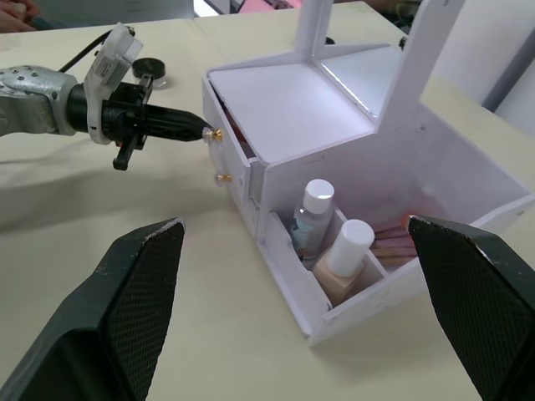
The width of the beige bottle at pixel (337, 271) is 3.0 cm.
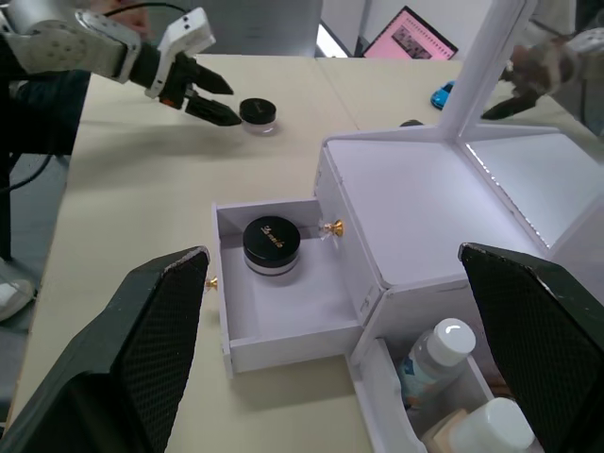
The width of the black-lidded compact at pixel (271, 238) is 4.9 cm.
